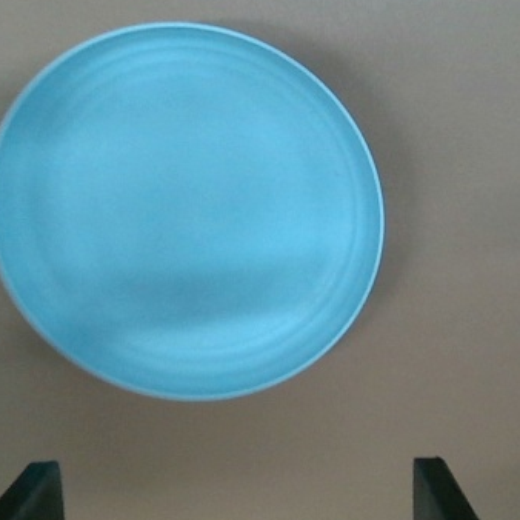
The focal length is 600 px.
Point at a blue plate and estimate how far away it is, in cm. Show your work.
Location: (185, 217)
Edges: (183, 23), (183, 399)
Apparent span = 399 − 23 = 376 px
Physical span ≈ 20.1 cm
Depth = focal length × physical span ÷ apparent span = 600 × 20.1 ÷ 376 = 32.1 cm
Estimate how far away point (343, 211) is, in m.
0.313
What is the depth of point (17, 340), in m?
0.347
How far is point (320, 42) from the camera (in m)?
0.287
